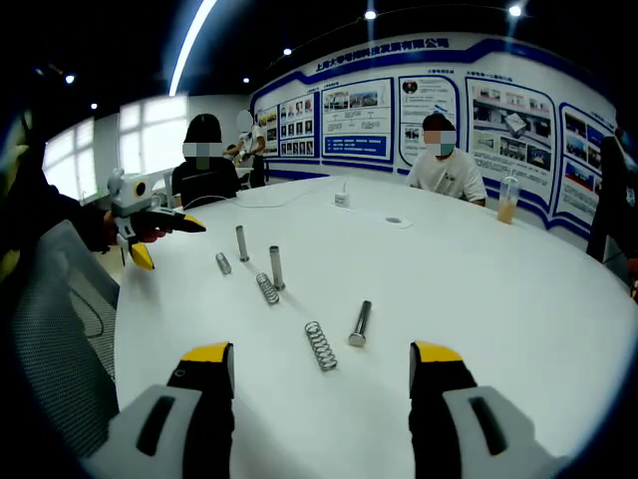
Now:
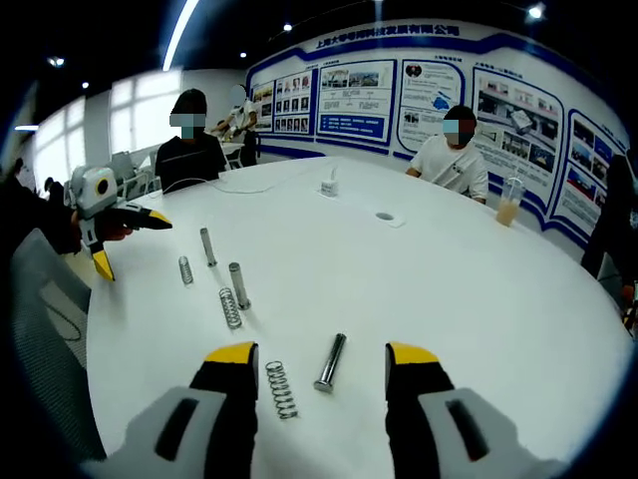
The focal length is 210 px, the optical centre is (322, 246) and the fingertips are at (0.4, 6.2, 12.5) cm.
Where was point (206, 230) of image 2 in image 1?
[242, 227]
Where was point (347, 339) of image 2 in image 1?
[373, 306]
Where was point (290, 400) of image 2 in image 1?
[330, 355]
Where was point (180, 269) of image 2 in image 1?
[218, 263]
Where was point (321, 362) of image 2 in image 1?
[353, 322]
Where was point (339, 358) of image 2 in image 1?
[368, 318]
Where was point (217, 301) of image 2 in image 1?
[255, 286]
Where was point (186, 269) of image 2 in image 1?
[225, 263]
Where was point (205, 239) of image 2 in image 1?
[240, 236]
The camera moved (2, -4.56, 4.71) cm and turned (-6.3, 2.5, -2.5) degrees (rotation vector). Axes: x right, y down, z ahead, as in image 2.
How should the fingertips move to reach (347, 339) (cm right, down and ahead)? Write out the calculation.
In image 1: (373, 306)
Lens distortion: small
Corrected for the turn = (373, 306) rotated by (6.3, -2.5, 2.5) degrees = (360, 283)
Shift in y = 283 - 339 = -56 px
Pixels from centre = 283 - 246 = 37 px
Depth = (focal length × move down - pixels from centre × move ahead) / shift = (210 × (-4.56) - 37 × 4.71) / (-56) = (-957.6 - 174.27) / (-56) = -1131.87 / (-56) = 20.2 cm
Right of the camera ≈ 2.6 cm
Down from the camera ≈ 9.6 cm
Offset = (right, down, depth) - fingertips = (2.6, 9.6, 20.2) - (0.4, 6.2, 12.5) = (2.2, 3.4, 7.7) cm
Would the fingertips close on that exact spot? no
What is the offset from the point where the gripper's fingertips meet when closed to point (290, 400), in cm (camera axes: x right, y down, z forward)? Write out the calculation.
In image 1: (330, 355)
Lens distortion: too large to triangulate
Depth by eye ≈ 13.6 cm
Right of the camera ≈ -2.6 cm
Down from the camera ≈ 12.5 cm
Offset = (right, down, depth) - fingertips = (-2.6, 12.5, 13.6) - (0.4, 6.2, 12.5) = (-3.0, 6.3, 1.1) cm
Would the fingertips close on that exact spot? no
